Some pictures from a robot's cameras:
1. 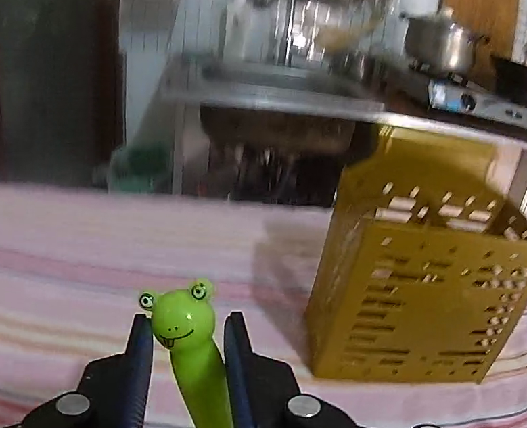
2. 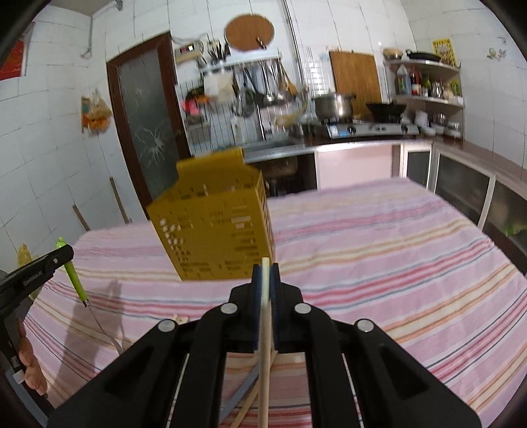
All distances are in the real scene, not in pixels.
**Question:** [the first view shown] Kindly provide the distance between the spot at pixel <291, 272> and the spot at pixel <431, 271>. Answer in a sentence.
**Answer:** It comes to 15.8cm.

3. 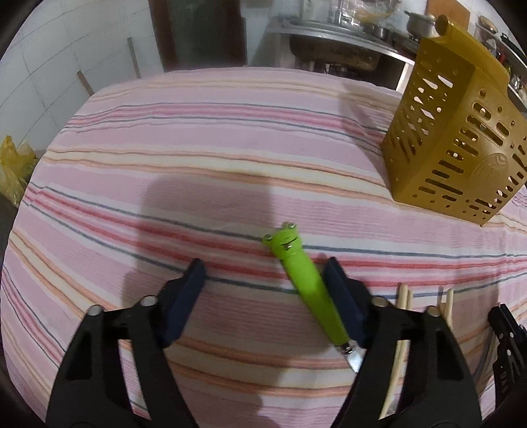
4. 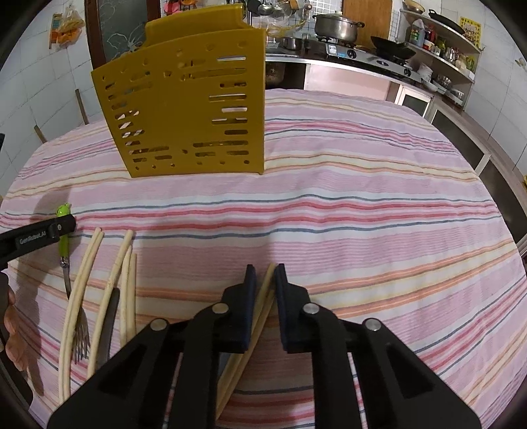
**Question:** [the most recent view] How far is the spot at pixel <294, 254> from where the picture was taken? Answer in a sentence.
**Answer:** That's 13.7cm.

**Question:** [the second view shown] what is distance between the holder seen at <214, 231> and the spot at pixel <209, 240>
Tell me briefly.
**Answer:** Close to 1.7cm.

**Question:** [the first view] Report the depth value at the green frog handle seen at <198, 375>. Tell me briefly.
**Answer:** Depth: 10.6cm.

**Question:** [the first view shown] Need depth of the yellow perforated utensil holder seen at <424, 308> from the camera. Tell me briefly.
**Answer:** Roughly 25.4cm from the viewpoint.

